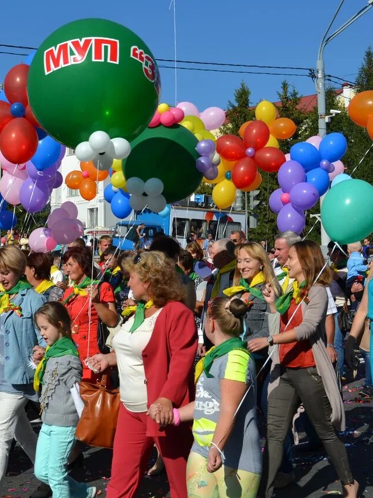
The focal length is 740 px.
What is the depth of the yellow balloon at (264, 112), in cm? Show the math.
Endpoints: (267, 100), (267, 124)
True size ≈ 34.2 cm
Size in pixels = 124 − 100 = 24 px
Distance = focal length × true size ÷ size in pixels = 740 × 34.2 ÷ 24 = 1054.5 cm
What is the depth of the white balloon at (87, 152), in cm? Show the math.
Endpoints: (78, 143), (92, 160)
True size ≈ 17.8 cm
Size in pixels = √((92 − 78)² + (160 − 143)²) = 22 px
Distance = focal length × true size ÷ size in pixels = 740 × 17.8 ÷ 22 = 598.7 cm
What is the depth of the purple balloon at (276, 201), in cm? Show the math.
Endpoints: (276, 189), (276, 214)
True size ≈ 31.9 cm
Size in pixels = 214 − 189 = 25 px
Distance = focal length × true size ÷ size in pixels = 740 × 31.9 ÷ 25 = 944.2 cm
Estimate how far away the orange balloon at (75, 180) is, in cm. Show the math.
Endpoints: (82, 171), (67, 187)
True size ≈ 32.9 cm
Size in pixels = √((82 − 67)² + (187 − 171)²) = 22 px
Distance = focal length × true size ÷ size in pixels = 740 × 32.9 ÷ 22 = 1106.6 cm
